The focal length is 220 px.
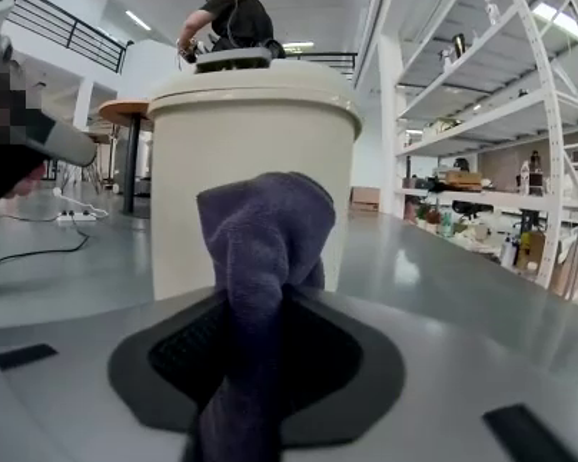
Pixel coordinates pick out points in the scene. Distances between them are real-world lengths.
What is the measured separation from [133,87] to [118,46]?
1.778 metres

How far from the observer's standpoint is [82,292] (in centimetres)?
39.8

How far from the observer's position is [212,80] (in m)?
0.130

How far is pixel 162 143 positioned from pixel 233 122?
2.71 inches

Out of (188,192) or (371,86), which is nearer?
(188,192)

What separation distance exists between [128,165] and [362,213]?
230.3cm

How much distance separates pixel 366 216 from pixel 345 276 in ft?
5.183

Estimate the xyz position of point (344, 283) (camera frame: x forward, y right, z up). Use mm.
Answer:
(717, 178, -173)

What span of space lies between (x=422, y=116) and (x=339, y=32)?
590.4 centimetres

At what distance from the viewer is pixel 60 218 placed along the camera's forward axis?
2.664ft

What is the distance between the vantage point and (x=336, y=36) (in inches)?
209.13

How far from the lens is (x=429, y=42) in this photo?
1.196 m

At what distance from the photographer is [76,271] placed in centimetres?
47.2

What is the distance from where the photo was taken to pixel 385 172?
2.439m

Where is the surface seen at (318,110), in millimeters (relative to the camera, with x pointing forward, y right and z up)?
(139, 23, 85)

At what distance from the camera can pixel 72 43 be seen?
2.088 metres

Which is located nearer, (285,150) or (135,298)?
(285,150)

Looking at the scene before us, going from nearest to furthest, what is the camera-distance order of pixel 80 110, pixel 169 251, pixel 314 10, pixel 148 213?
pixel 169 251 < pixel 148 213 < pixel 80 110 < pixel 314 10

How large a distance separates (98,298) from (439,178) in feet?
8.079

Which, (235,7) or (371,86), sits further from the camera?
(371,86)

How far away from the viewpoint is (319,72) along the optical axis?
0.435 feet

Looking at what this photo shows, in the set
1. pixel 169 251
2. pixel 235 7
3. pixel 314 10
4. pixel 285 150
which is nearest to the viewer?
pixel 285 150

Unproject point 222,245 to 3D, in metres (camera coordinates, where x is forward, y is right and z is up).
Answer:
(0.101, -0.031, -0.007)
